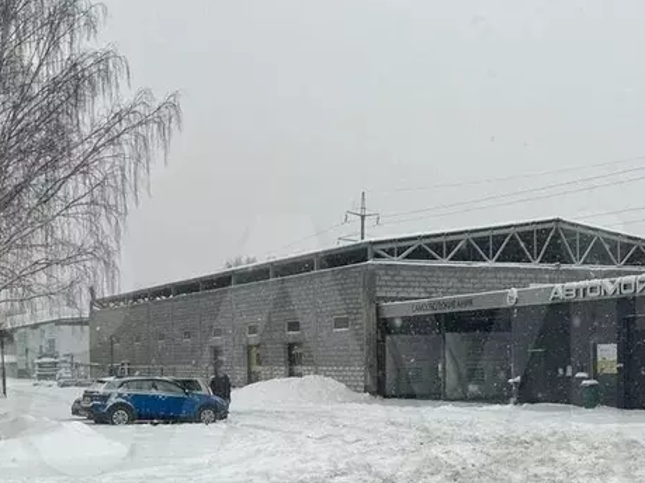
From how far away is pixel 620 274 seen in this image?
127 feet

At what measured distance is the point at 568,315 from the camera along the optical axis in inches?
1045

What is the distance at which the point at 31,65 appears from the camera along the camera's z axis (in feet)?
63.7

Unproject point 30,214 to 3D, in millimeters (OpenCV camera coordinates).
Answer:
(-6033, -506, 19381)

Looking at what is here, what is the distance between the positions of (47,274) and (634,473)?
1420 cm

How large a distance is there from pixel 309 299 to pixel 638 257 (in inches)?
616

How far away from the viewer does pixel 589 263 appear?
1519 inches

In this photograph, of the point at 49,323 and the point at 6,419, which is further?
the point at 49,323

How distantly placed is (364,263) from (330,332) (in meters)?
3.36

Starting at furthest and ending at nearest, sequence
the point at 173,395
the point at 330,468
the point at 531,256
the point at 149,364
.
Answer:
the point at 149,364 → the point at 531,256 → the point at 173,395 → the point at 330,468

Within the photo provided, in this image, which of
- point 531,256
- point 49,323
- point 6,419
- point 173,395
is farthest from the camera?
point 49,323

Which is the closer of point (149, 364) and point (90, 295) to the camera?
point (90, 295)

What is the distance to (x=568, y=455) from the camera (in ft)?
44.5

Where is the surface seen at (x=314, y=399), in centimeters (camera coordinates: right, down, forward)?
(-31, 592, 3320)

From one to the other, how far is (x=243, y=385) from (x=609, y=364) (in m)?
21.2

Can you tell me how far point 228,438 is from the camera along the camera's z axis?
17.3 metres

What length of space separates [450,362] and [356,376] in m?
4.44

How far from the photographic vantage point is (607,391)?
24.7 meters

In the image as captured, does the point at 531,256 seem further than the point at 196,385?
Yes

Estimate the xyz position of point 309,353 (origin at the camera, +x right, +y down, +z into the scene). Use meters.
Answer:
(-0.51, 4.73, 37.69)

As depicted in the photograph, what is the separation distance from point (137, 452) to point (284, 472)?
382cm

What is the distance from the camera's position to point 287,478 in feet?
37.1

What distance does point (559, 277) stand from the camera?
37251 millimetres
